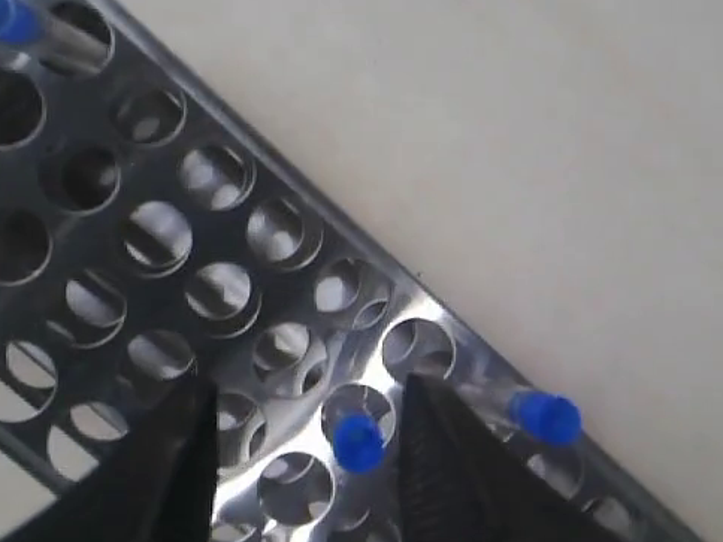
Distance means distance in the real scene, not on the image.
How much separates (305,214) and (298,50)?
0.372 ft

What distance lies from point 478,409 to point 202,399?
0.12 m

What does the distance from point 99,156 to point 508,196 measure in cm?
17.7

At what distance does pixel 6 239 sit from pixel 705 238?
0.920ft

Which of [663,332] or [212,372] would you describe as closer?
[212,372]

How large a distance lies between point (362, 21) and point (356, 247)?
13.0cm

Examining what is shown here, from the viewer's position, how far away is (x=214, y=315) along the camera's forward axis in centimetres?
20.5

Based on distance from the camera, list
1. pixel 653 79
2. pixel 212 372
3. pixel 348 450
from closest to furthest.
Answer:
pixel 348 450 < pixel 212 372 < pixel 653 79

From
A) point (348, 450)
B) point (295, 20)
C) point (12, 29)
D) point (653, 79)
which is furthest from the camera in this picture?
point (653, 79)

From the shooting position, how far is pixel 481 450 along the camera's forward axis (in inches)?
3.74

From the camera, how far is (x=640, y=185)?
1.065 ft

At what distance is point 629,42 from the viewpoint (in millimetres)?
321

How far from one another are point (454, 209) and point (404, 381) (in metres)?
0.11

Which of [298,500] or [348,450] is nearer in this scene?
[348,450]

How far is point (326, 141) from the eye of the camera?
29.6 centimetres

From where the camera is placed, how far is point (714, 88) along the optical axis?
0.33 m

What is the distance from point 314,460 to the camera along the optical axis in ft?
0.70

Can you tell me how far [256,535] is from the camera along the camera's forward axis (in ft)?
0.69

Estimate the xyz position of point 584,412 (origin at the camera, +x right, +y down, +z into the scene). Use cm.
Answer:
(9.4, 6.0, 32.3)

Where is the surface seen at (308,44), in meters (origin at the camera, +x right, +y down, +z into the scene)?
(-0.021, -0.092, 0.293)

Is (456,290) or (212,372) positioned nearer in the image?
(212,372)

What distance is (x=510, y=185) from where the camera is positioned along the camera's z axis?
1.027ft

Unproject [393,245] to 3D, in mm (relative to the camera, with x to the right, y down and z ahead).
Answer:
(13, -11, 304)
